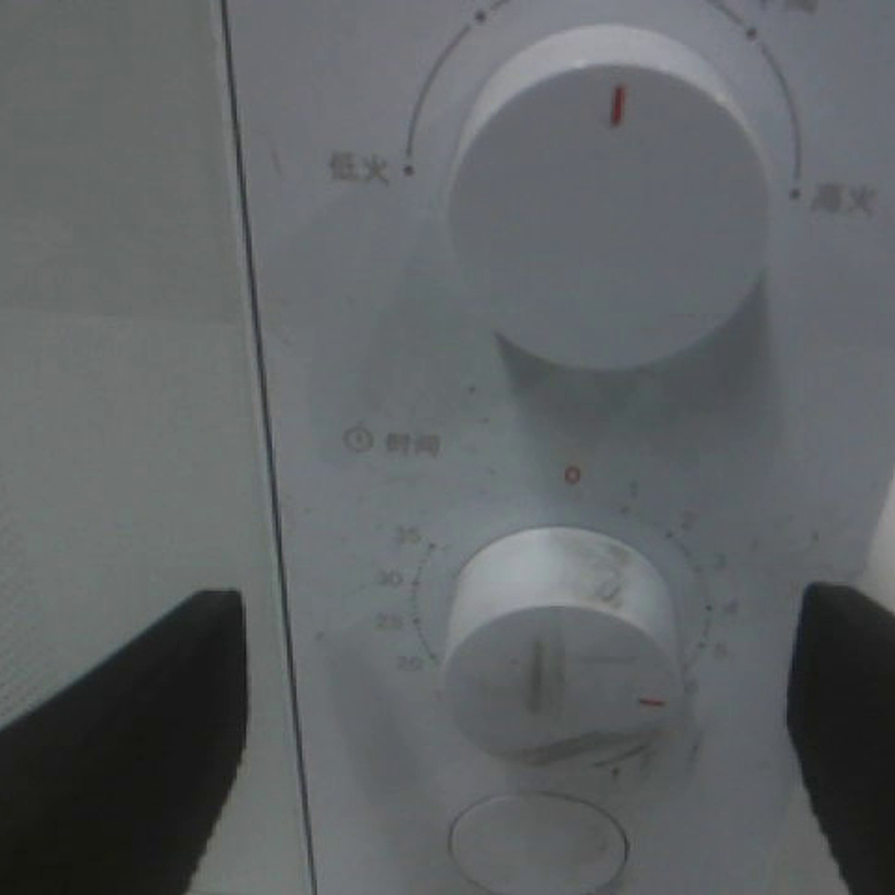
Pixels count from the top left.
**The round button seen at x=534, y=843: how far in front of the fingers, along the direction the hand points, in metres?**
0.042

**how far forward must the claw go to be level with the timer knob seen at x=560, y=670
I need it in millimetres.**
15

